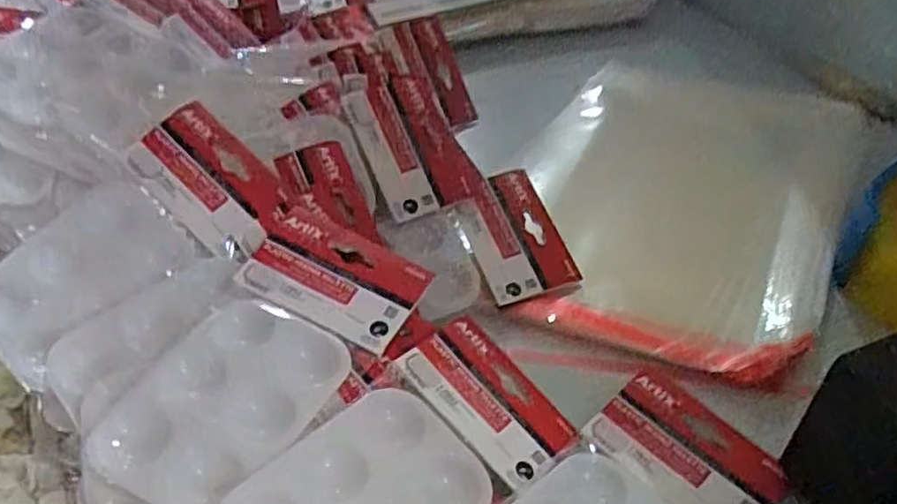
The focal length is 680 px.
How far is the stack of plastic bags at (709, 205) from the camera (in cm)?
49.8
